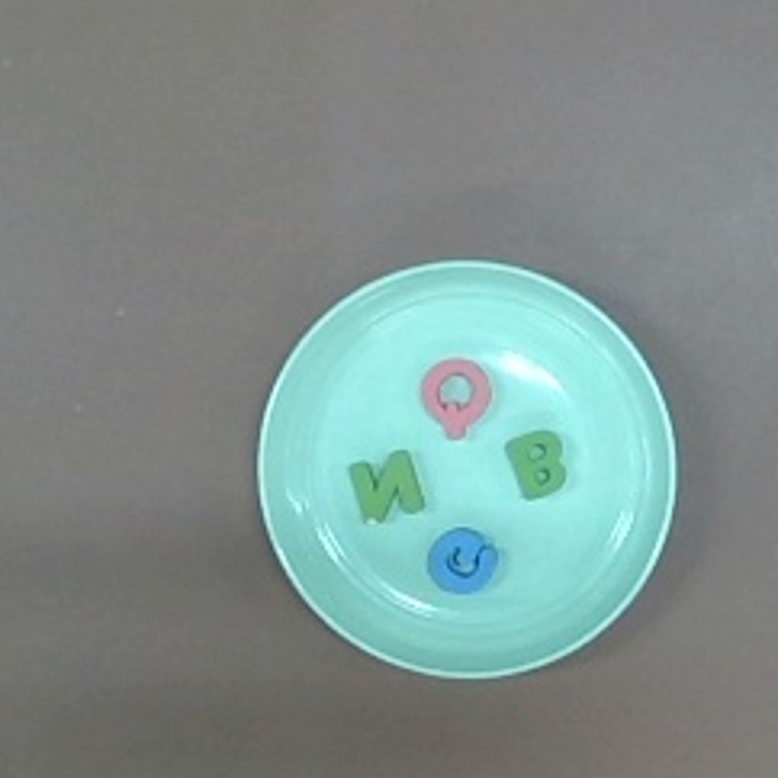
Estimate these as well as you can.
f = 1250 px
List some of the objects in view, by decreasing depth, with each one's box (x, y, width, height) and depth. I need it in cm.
1. green letter: [350, 450, 74, 74]; 61.1 cm
2. turquoise plate: [257, 260, 418, 418]; 60.9 cm
3. green letter: [505, 431, 64, 71]; 60.6 cm
4. pink letter: [421, 357, 71, 83]; 60.4 cm

